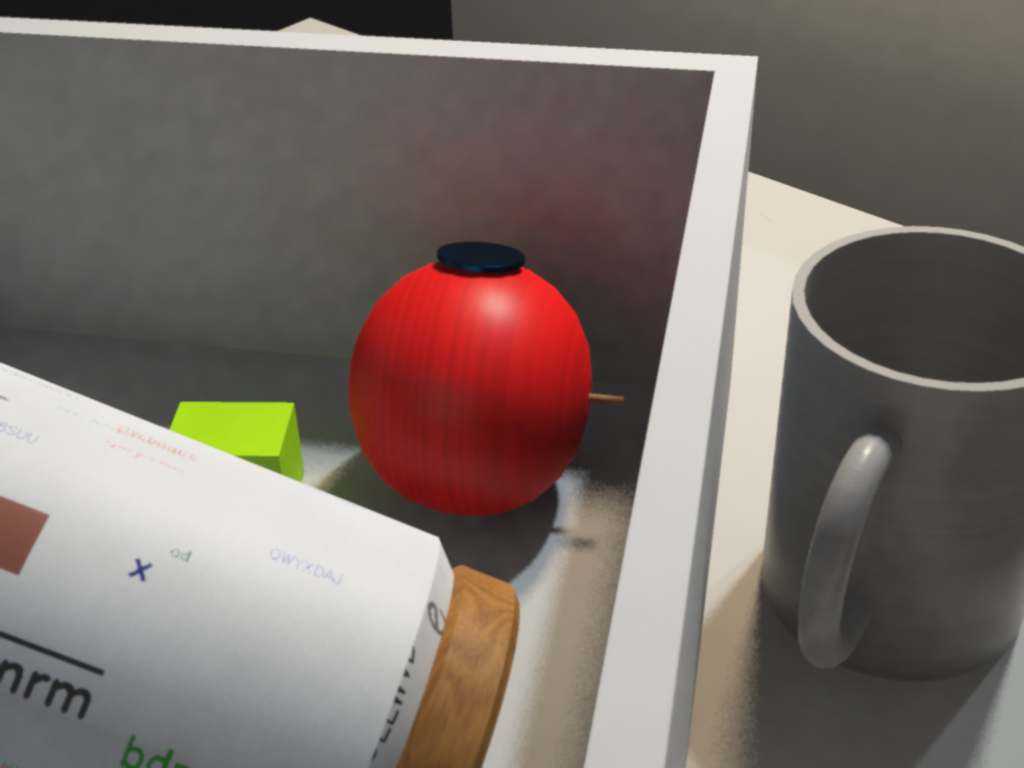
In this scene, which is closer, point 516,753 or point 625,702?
point 625,702

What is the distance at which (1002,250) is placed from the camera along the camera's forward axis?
1.201 feet

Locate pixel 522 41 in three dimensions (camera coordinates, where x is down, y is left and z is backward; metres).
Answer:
(-0.206, -0.006, -0.835)

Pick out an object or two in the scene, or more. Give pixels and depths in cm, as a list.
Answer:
- mug [929, 446]: 32.6 cm

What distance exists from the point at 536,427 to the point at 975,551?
0.12m

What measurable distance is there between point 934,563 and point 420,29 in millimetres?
2385

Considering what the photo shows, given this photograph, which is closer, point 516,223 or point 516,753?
point 516,753

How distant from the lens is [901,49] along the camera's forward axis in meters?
0.67

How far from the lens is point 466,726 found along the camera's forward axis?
25.3 cm

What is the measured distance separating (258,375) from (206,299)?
33 mm

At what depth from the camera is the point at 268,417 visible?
1.390 ft

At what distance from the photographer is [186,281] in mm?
490

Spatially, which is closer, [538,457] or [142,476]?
[142,476]

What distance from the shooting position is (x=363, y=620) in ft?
0.83

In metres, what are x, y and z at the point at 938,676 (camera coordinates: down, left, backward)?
(0.079, -0.114, -0.372)

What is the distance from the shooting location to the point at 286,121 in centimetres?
44.3

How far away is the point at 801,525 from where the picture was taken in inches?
14.39

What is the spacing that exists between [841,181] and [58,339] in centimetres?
41.2
